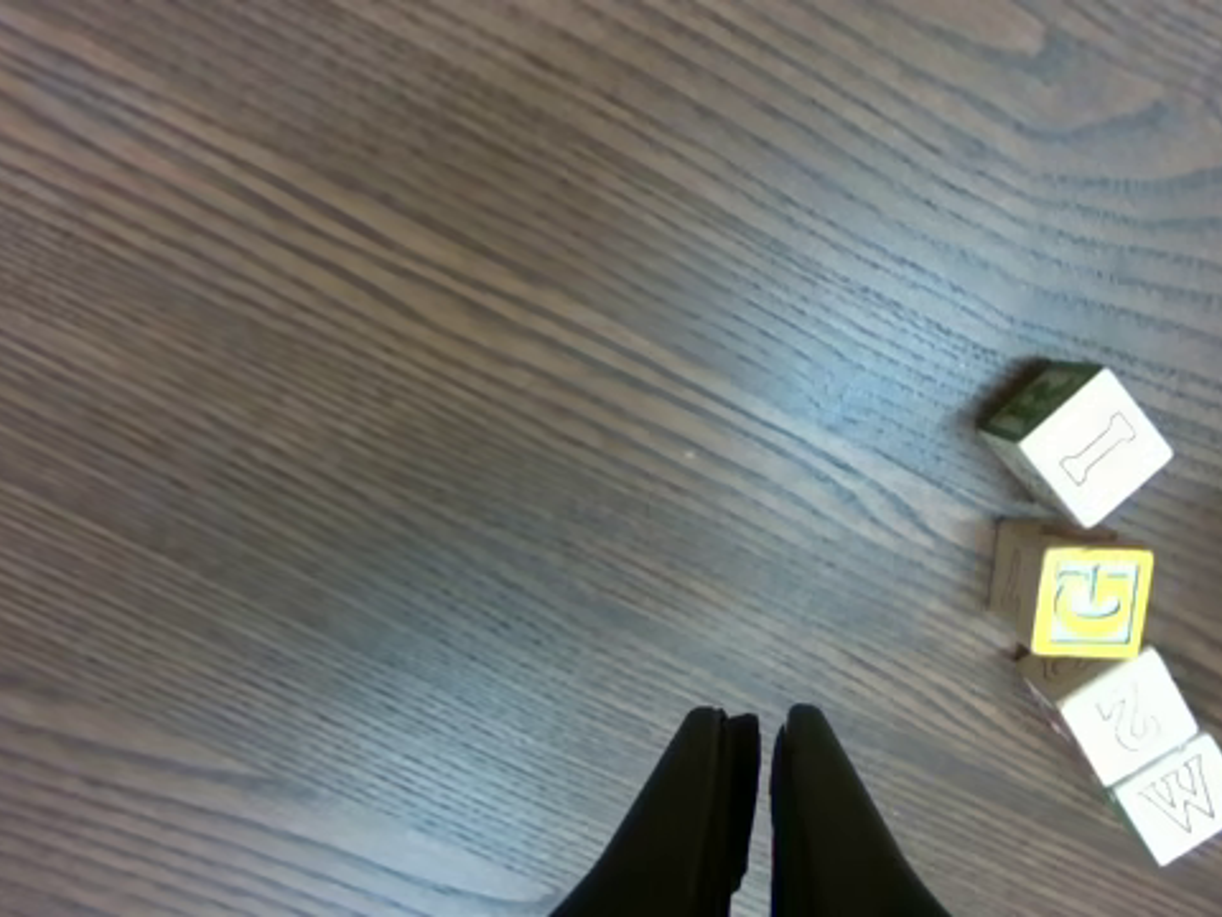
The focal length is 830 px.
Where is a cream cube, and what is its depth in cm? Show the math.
Location: (1113, 701)
Edges: (1061, 727), (1165, 663)
Span in the image = √((1165 − 1061)² + (727 − 663)²) = 122 px
Physical span ≈ 3.2 cm
Depth = focal length × physical span ÷ span in the image = 830 × 3.2 ÷ 122 = 21.8 cm
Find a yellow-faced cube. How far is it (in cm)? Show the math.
Location: (1073, 576)
Edges: (1062, 656), (1078, 534)
Span in the image = √((1078 − 1062)² + (656 − 534)²) = 123 px
Physical span ≈ 3.2 cm
Depth = focal length × physical span ÷ span in the image = 830 × 3.2 ÷ 123 = 21.6 cm
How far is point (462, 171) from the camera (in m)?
0.21
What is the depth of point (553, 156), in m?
0.21
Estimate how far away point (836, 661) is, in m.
0.24
